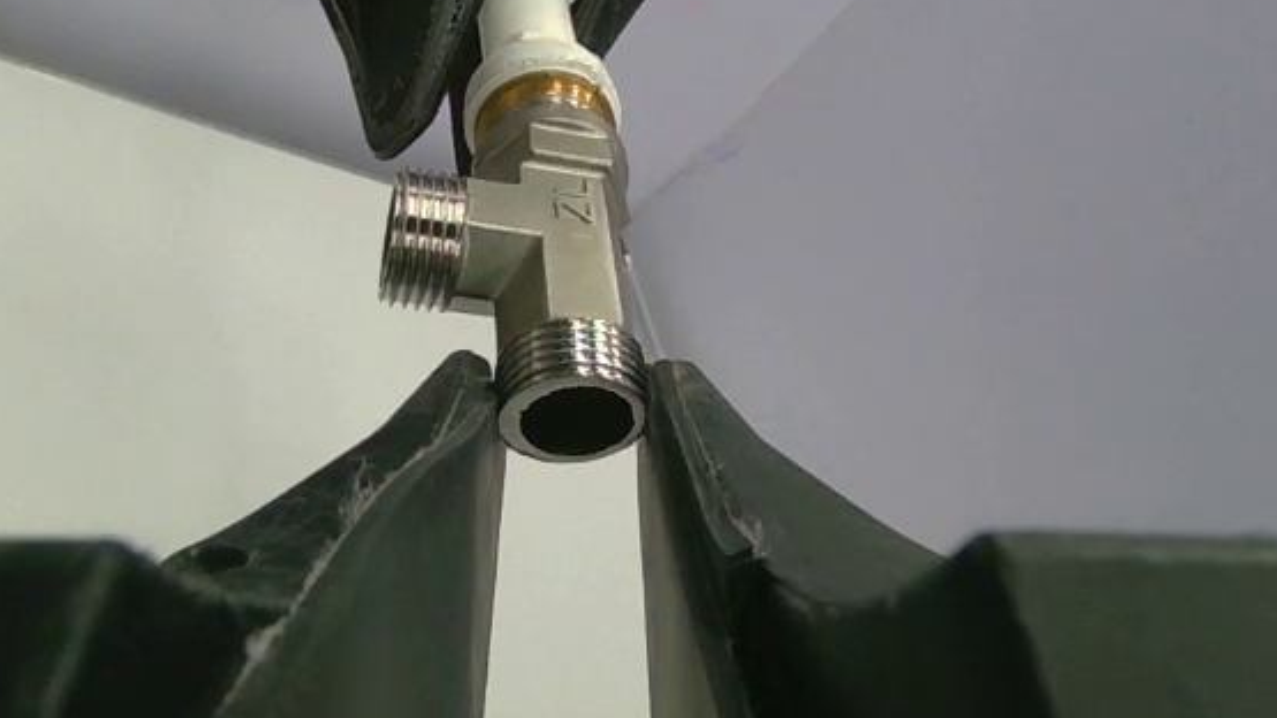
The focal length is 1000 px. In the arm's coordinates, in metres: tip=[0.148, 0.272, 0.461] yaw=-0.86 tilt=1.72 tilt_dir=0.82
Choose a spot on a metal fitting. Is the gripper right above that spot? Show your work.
Metal fitting: at (505, 240)
Spot straight below the gripper: (571, 374)
Gap right in the image ≈ -0.018 m
Gap up in the image ≈ 0.011 m
Image right, in the arm's axes = (cos(yaw), sin(yaw)) = (cos(-0.86), sin(-0.86)) = (0.652, -0.758)
Image up, in the arm's axes = (-sin(yaw), cos(yaw)) = (0.758, 0.652)
Move = gap right * image right + gap up * image up = -0.018 * (0.652, -0.758) + 0.011 * (0.758, 0.652) = (-0.003, 0.021) m
Target = tip + move = (0.148, 0.272) + (-0.003, 0.021) = (0.145, 0.293) m
Distance to move = sqrt((-0.003)^2 + 0.021^2) = 0.021 m
Lined up (within 0.02 m)? 0.021 >= 0.02, so no
